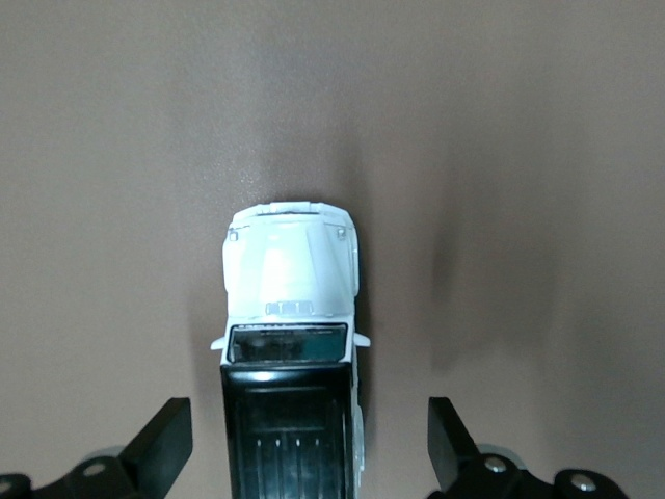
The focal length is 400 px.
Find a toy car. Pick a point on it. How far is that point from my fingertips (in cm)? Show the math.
Where the fingertips would meet: at (310, 406), depth ~ 16.4 cm
Toy car: at (289, 342), depth ~ 13.6 cm
Ahead = object depth - fingertip depth = 13.6 - 16.4 = -2.8 cm
Right of the fingertips ~ -0.5 cm
Down from the fingertips ~ -3.2 cm
Total distance = sqrt(ahead**2 + right**2 + down**2) = sqrt((-2.8)**2 + (-0.5)**2 + (-3.2)**2) = 4.3 cm
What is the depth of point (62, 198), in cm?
17.1
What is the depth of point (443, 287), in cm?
17.5
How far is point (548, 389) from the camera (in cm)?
18.1
